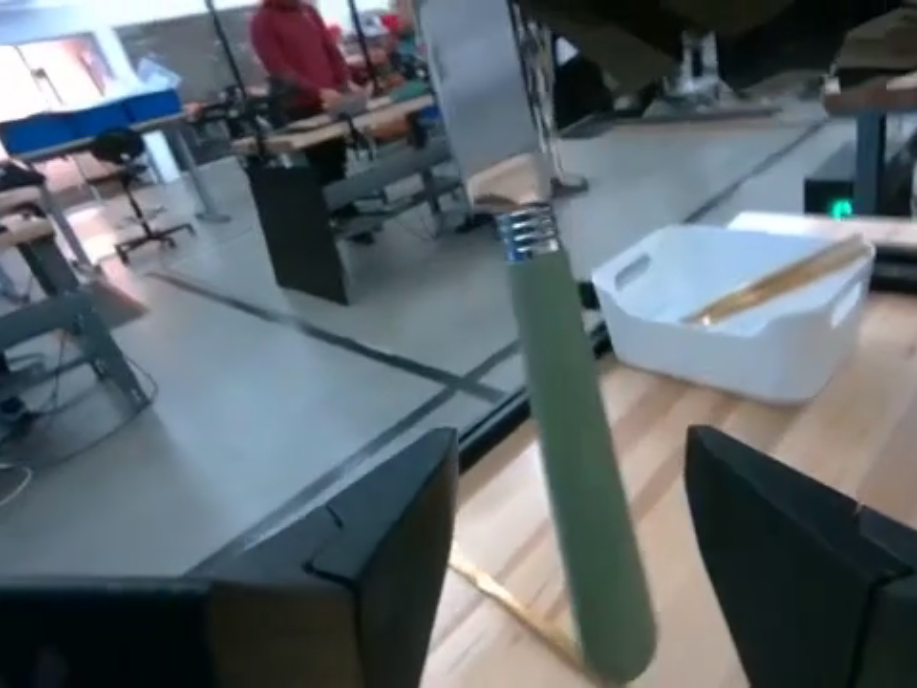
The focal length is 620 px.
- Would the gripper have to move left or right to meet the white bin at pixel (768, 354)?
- Pretty sure it's right.
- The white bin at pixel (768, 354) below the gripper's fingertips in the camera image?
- No.
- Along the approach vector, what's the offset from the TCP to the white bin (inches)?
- Around 12.6 inches to go.
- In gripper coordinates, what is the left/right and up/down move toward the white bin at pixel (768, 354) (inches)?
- It's 6.5 inches right and 3.9 inches down.
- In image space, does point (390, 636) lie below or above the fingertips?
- In the image, point (390, 636) is below the fingertips.
